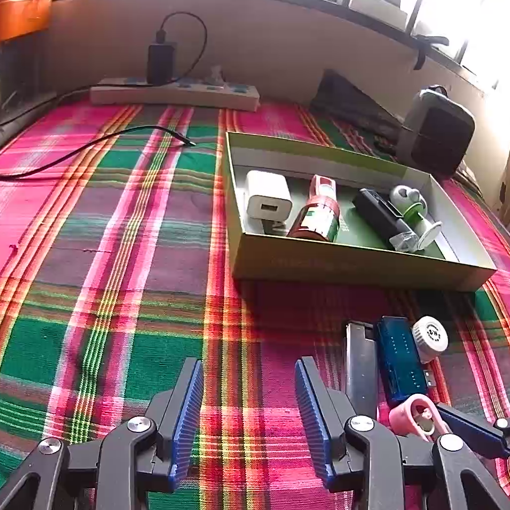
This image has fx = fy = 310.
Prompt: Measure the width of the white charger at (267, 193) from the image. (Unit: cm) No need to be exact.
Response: 3

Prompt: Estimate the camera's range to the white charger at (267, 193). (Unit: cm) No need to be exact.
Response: 22

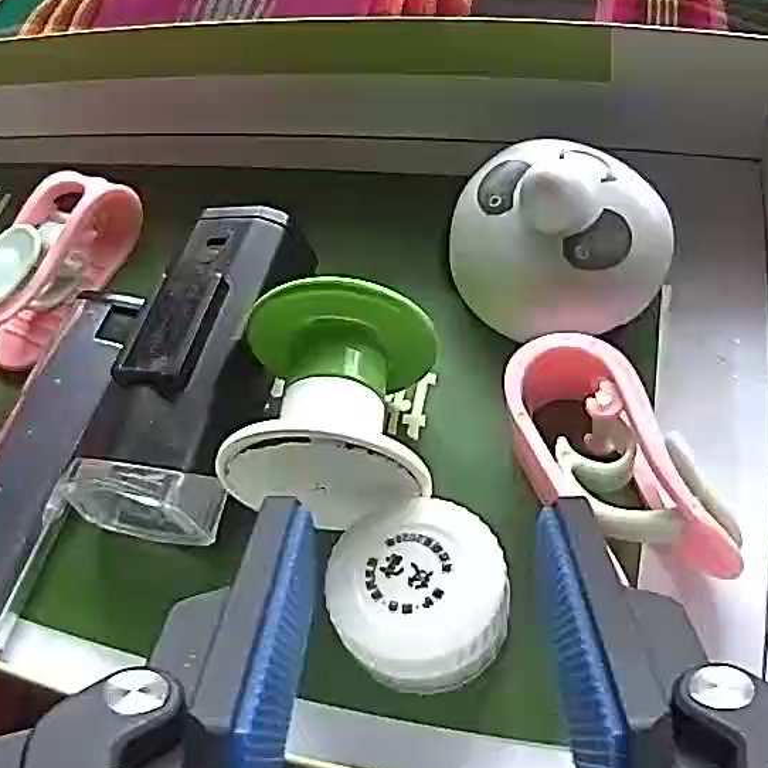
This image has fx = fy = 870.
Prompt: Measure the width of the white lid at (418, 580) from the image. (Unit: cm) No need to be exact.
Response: 3

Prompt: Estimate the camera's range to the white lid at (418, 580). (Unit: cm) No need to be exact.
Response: 12

